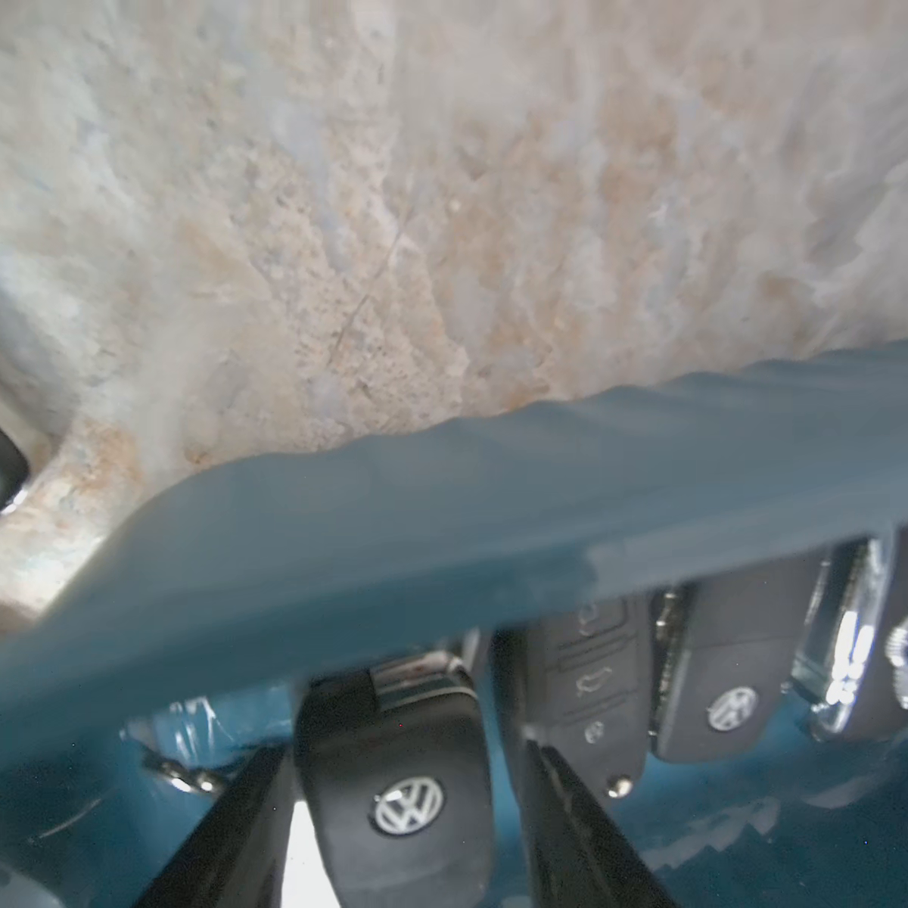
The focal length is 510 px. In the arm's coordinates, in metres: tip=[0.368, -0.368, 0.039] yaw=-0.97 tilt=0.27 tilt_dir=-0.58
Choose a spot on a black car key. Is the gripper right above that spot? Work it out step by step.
Black car key: pixel (402, 785)
Spot straight below the gripper: (410, 764)
Gap right in the image ~ -0.002 m
Gap up in the image ~ 0.005 m (measured in the arm's xy plane; from this camera angle, the point appears below the landing spot)
Image right, in the arm's axes = (cos(yaw), sin(yaw)) = (cos(-0.97), sin(-0.97)) = (0.565, -0.825)
Image up, in the arm's axes = (-sin(yaw), cos(yaw)) = (0.825, 0.565)
Move = gap right * image right + gap up * image up = -0.002 * (0.565, -0.825) + 0.005 * (0.825, 0.565) = (0.003, 0.004) m
Target = tip + move = (0.368, -0.368) + (0.003, 0.004) = (0.371, -0.364) m
Length of the move = sqrt(0.003**2 + 0.004**2) = 0.005 m
Lined up (within 0.02 m)? 0.005 < 0.02, so yes
